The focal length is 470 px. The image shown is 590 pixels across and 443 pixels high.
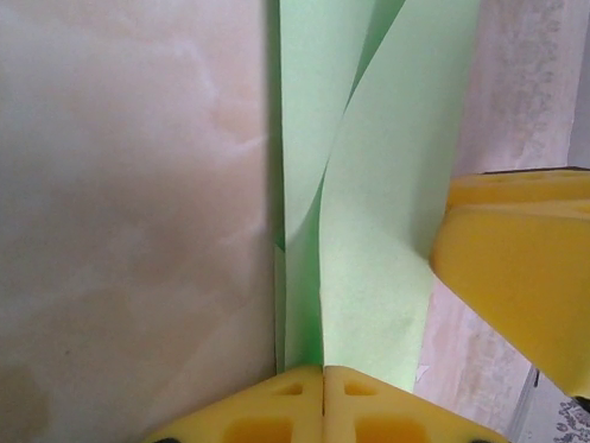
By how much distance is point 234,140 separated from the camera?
7.4cm

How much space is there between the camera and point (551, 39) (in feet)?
0.968

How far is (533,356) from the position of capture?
8.3 centimetres

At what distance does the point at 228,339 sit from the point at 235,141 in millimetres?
33

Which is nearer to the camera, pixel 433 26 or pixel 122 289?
pixel 122 289

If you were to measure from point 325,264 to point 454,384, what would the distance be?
169 millimetres

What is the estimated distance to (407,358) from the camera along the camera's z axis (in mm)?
113

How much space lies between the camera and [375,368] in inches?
4.15

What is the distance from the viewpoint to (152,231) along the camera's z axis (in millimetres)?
64

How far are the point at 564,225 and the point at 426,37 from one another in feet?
0.159

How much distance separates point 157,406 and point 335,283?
40 millimetres

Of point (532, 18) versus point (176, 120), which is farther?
point (532, 18)

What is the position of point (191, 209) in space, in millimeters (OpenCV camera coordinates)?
(-15, -2, 69)

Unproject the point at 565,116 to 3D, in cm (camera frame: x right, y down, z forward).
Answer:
(25.6, -9.9, 42.6)

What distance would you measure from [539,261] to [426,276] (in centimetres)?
3.2

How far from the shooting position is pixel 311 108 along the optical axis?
8.4 centimetres

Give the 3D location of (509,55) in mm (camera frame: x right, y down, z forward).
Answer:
(100, -78, 211)

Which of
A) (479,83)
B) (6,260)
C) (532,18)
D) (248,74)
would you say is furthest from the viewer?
(532,18)

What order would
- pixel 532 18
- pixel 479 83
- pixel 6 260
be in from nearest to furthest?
pixel 6 260, pixel 479 83, pixel 532 18

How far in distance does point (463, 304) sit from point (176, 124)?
184 millimetres

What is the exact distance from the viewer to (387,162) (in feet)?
0.318

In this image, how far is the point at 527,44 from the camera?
23.9 cm

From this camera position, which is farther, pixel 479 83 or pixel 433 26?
pixel 479 83
